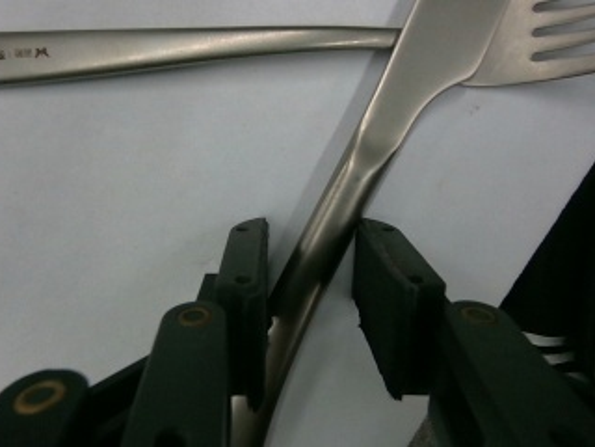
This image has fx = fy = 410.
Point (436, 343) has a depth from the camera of 2.8 inches.
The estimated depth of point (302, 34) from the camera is 4.0 inches.
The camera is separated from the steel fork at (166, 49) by 4.0 inches.
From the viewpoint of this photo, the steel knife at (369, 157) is 4.3 inches away.
